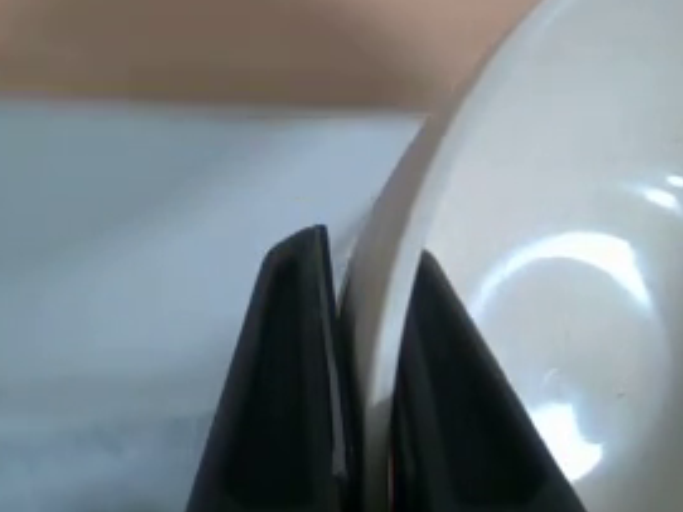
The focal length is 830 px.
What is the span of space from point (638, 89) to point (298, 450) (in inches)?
3.91

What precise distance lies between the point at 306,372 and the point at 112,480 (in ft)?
2.776

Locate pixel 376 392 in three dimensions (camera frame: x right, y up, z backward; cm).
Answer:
(0.4, -1.4, -8.5)

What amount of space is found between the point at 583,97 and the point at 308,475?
0.093 metres

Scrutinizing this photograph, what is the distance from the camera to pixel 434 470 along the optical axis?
76mm

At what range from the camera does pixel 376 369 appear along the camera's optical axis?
0.280ft

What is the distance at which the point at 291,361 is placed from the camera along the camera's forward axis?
0.086 metres

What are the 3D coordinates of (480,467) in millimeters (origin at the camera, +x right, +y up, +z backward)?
(13, -20, -76)

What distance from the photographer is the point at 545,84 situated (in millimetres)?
136

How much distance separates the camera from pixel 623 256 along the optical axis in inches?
6.48

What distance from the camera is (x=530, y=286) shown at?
6.25 inches

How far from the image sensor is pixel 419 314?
0.296 ft

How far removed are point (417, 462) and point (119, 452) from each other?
0.857m

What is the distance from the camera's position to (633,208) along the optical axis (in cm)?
16.2

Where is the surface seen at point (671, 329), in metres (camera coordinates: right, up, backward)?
(0.066, -0.015, -0.168)

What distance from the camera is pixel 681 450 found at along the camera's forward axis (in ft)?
0.543
